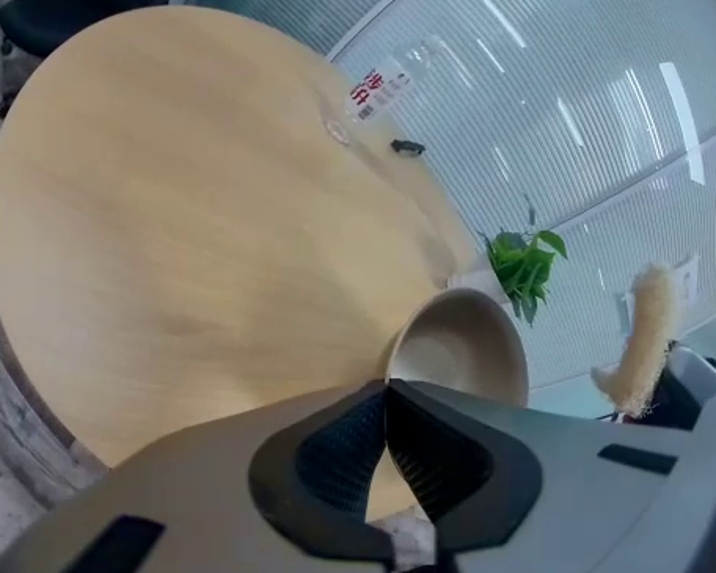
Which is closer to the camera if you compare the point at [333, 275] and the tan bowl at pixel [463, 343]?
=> the tan bowl at pixel [463, 343]
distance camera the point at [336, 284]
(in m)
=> around 0.243 m
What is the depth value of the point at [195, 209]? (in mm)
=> around 165 mm
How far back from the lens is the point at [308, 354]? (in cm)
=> around 19.3 cm
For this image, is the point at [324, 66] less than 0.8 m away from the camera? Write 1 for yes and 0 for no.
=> 1
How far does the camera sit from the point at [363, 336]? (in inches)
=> around 9.5 in
